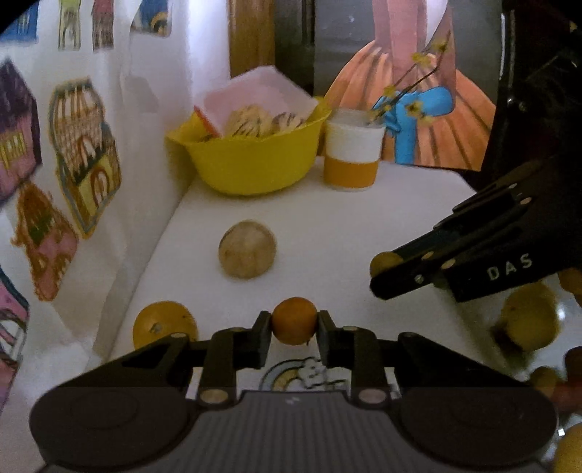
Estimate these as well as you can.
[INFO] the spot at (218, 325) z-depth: 0.19m
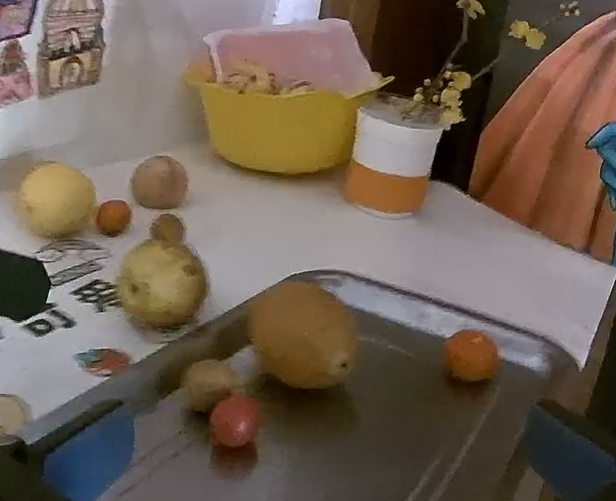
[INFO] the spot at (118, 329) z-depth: 0.35m
